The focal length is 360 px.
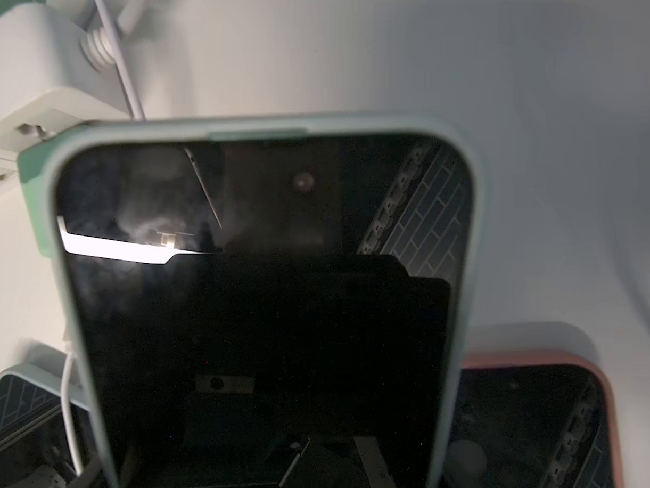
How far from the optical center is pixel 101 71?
127 mm

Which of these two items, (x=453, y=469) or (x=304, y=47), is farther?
(x=304, y=47)

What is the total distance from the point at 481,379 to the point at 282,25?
0.510ft

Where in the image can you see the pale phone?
(265, 332)

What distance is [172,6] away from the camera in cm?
15.6

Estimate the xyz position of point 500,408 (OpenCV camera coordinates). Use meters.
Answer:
(0.063, 0.057, 0.149)

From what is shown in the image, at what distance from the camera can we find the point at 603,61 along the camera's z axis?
15.0cm

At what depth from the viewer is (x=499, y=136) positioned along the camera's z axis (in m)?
0.152

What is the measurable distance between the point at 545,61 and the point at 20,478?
28.9 cm

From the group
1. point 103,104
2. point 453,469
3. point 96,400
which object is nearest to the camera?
point 96,400

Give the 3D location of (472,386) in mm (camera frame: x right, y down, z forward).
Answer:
(54, 50, 149)

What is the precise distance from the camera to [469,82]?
0.500 ft

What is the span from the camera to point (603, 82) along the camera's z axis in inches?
5.92

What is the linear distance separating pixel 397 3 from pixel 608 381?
15.5cm

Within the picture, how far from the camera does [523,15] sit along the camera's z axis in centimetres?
15.1

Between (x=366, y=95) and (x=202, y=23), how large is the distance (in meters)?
0.081

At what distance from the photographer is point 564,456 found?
0.483 ft

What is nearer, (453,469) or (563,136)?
(453,469)
